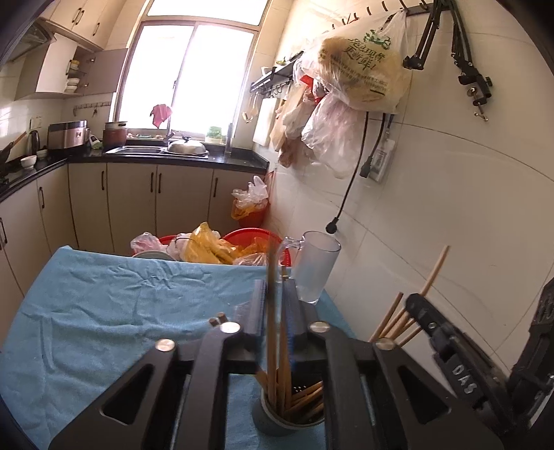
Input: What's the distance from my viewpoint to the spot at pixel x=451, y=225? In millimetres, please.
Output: About 308 millimetres from the camera.
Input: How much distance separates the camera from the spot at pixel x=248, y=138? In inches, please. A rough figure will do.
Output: Its depth is about 66 inches.
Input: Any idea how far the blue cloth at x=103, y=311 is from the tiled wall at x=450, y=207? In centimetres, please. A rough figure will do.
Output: roughly 68 centimetres
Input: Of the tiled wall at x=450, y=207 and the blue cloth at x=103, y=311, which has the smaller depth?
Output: The blue cloth, I think.
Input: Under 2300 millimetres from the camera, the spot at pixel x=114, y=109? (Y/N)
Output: Y
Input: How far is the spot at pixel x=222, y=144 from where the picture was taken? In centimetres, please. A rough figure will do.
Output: Around 167 centimetres.
